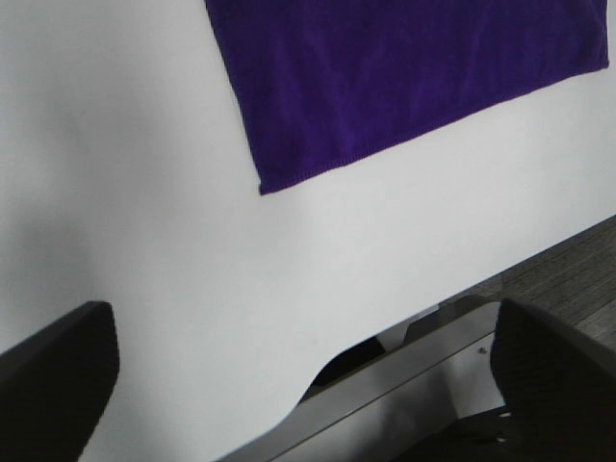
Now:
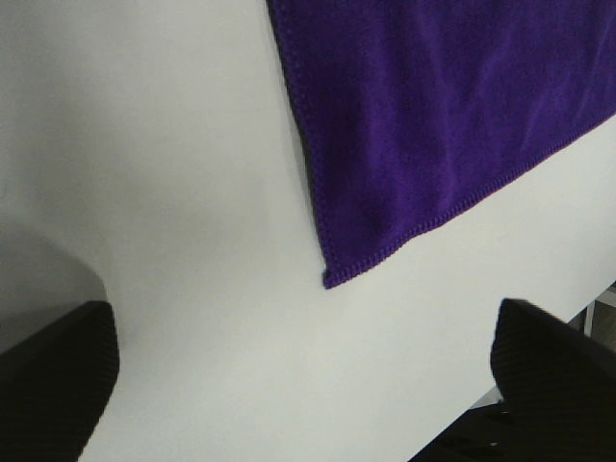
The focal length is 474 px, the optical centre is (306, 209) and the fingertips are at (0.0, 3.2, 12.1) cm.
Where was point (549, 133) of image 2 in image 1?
[435, 111]
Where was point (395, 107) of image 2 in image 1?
[297, 84]
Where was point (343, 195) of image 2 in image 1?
[265, 136]
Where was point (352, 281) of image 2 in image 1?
[280, 192]
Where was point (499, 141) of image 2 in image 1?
[387, 113]
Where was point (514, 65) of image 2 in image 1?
[391, 63]
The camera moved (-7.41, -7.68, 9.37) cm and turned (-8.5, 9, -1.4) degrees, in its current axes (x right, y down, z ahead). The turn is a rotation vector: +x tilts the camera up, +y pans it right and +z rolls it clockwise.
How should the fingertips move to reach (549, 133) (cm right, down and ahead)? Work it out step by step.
Match in image 1: (435, 111)
Lens distortion: small
Without the rotation = (435, 111) rotated by (8.5, -9, 1.4) degrees = (364, 41)
Parallax in x = 364 - 549 = -185 px
Pixels from centre = 364 - 306 = 58 px
Depth = (focal length · move right - pixels from centre · move ahead) / parallax = (474 · (-7.41) - 58 · 9.37) / (-185) = (-3512.34 - 543.46) / (-185) = -4055.8 / (-185) = 21.9 cm
Right of the camera = (x - centre x) · depth / focal length = (549 - 306) · 21.9 / 474 = 11.2 cm
Down from the camera = (y - centre y) · depth / focal length = (133 - 209) · 21.9 / 474 = -3.5 cm
From the fingertips = (right, down, depth) - fingertips = (11.2, -3.5, 21.9) - (0.0, 3.2, 12.1) = (11.2, -6.7, 9.8) cm
Between the fingers? no
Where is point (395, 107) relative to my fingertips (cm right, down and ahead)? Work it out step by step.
Match in image 1: (297, 84)
Lens distortion: small
Without the rotation = (297, 84) rotated by (8.5, -9, 1.4) degrees = (223, 1)
Parallax in x = 223 - 395 = -172 px
Pixels from centre = 223 - 306 = -83 px
Depth = (focal length · move right - pixels from centre · move ahead) / parallax = (474 · (-7.41) - (-83) · 9.37) / (-172) = (-3512.34 - (-777.71)) / (-172) = -2734.63 / (-172) = 15.9 cm
Right of the camera = (x - centre x) · depth / focal length = (395 - 306) · 15.9 / 474 = 3.0 cm
Down from the camera = (y - centre y) · depth / focal length = (107 - 209) · 15.9 / 474 = -3.4 cm
From the fingertips = (right, down, depth) - fingertips = (3.0, -3.4, 15.9) - (0.0, 3.2, 12.1) = (3.0, -6.6, 3.8) cm
Between the fingers? no
